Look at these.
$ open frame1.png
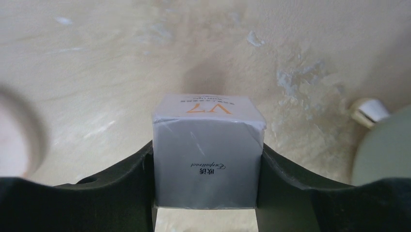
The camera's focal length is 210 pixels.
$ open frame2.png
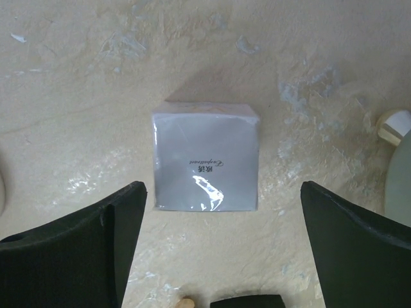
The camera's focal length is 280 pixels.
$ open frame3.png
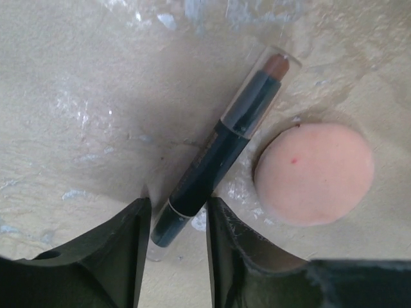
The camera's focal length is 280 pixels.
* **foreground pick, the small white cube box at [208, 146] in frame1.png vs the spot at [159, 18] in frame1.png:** small white cube box at [208, 146] in frame1.png
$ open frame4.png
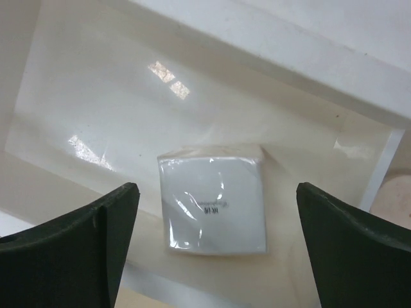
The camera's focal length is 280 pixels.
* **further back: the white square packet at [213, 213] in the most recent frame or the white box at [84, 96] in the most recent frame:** white box
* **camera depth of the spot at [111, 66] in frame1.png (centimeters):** 15.7
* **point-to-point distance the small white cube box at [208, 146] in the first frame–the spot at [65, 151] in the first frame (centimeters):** 13.7
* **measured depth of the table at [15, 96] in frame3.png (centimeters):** 11.8
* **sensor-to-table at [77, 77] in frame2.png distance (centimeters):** 18.1
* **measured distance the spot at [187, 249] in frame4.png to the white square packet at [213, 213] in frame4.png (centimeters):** 2.6
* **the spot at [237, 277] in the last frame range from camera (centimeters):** 16.1
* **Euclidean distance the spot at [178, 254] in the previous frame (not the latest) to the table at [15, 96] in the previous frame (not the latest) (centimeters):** 12.1
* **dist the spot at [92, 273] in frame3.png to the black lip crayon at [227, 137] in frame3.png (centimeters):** 8.0
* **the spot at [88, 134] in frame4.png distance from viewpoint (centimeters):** 21.1
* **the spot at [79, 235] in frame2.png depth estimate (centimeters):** 8.6
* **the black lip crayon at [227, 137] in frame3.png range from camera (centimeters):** 12.6
